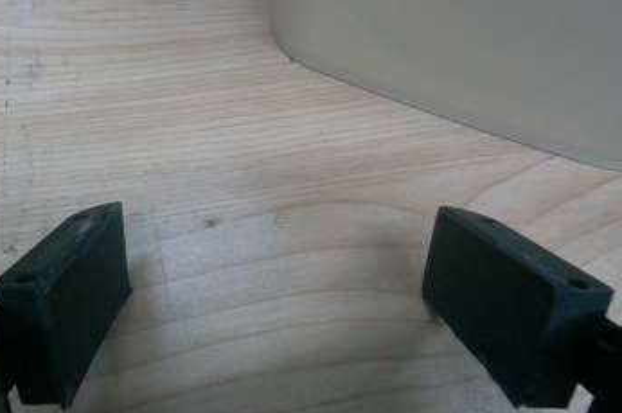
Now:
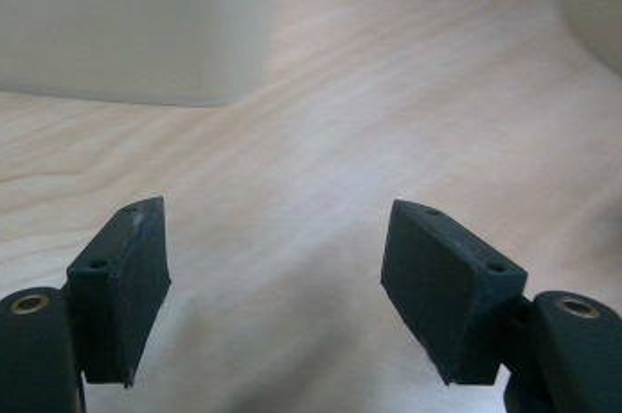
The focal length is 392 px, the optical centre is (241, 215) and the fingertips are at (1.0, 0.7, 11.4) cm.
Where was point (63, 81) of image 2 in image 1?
[426, 88]
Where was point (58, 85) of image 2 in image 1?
[415, 90]
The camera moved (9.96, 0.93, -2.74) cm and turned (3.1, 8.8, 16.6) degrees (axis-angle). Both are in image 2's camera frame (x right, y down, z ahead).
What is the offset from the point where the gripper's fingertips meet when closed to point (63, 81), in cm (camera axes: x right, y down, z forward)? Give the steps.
Same point in image 1: (426, 88)
Lens distortion: small
With the camera's turn undone = (426, 88) rotated by (-3.1, -8.8, -16.6) degrees = (318, 81)
Parallax in x = 318 - 63 = 255 px
Pixels from centre = 318 - 241 = 77 px
Depth = (focal length * move right - pixels from centre * move ahead) / parallax = (392 * 9.96 - 77 * (-2.74)) / 255 = (3904.32 - (-210.98)) / 255 = 4115.3 / 255 = 16.1 cm
Right of the camera = (x - centre x) * depth / focal length = (63 - 241) * 16.1 / 392 = -7.3 cm
Down from the camera = (y - centre y) * depth / focal length = (81 - 215) * 16.1 / 392 = -5.5 cm
Offset = (right, down, depth) - fingertips = (-7.3, -5.5, 16.1) - (1.0, 0.7, 11.4) = (-8.3, -6.2, 4.7) cm
Between the fingers? no
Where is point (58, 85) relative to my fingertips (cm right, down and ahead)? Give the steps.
Same point in image 1: (415, 90)
Lens distortion: small
With the camera's turn undone = (415, 90) rotated by (-3.1, -8.8, -16.6) degrees = (309, 85)
Parallax in x = 309 - 58 = 251 px
Pixels from centre = 309 - 241 = 68 px
Depth = (focal length * move right - pixels from centre * move ahead) / parallax = (392 * 9.96 - 68 * (-2.74)) / 251 = (3904.32 - (-186.32)) / 251 = 4090.64 / 251 = 16.3 cm
Right of the camera = (x - centre x) * depth / focal length = (58 - 241) * 16.3 / 392 = -7.6 cm
Down from the camera = (y - centre y) * depth / focal length = (85 - 215) * 16.3 / 392 = -5.4 cm
Offset = (right, down, depth) - fingertips = (-7.6, -5.4, 16.3) - (1.0, 0.7, 11.4) = (-8.6, -6.1, 4.9) cm
Between the fingers? no
